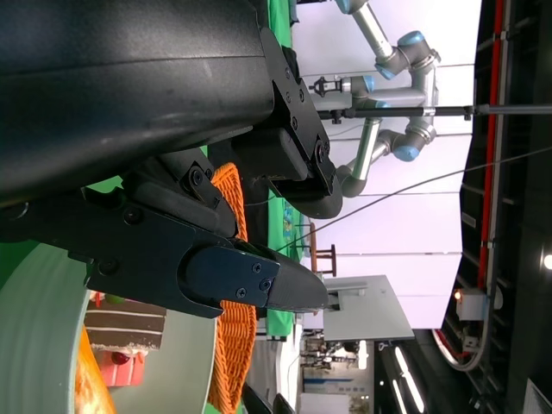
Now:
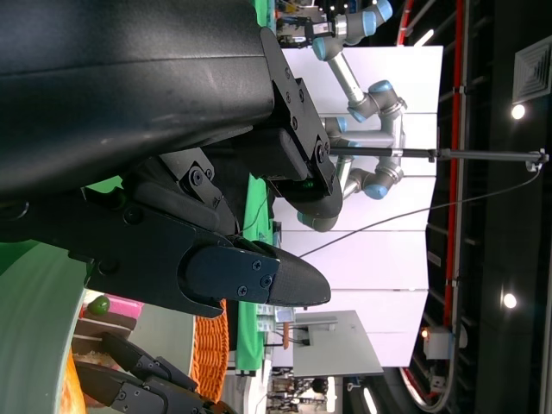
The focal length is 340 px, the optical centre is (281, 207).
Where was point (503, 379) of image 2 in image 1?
[540, 340]
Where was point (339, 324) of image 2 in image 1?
[369, 289]
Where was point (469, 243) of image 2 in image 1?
[507, 203]
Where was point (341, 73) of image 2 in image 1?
[368, 27]
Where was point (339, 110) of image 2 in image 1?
[366, 68]
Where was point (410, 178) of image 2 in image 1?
[444, 137]
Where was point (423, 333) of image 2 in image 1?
[456, 295]
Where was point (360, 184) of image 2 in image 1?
[389, 146]
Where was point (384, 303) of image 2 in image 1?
[415, 266]
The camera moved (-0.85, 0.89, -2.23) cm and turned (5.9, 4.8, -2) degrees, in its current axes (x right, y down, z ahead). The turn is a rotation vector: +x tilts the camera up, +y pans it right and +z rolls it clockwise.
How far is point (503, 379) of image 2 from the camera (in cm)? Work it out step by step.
Same point in image 1: (540, 340)
Lens distortion: small
Without the rotation = (540, 340) rotated by (-5.9, -4.8, 2) degrees = (503, 382)
Shift in y = 382 - 379 = 3 px, too small to triangulate
Estimated depth ≈ 373.9 cm
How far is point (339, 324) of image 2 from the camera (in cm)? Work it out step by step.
Same point in image 1: (369, 289)
Lens distortion: small
Without the rotation = (369, 289) rotated by (-5.9, -4.8, 2) degrees = (338, 328)
Shift in y = 328 - 324 = 4 px, too small to triangulate
Estimated depth ≈ 171.5 cm
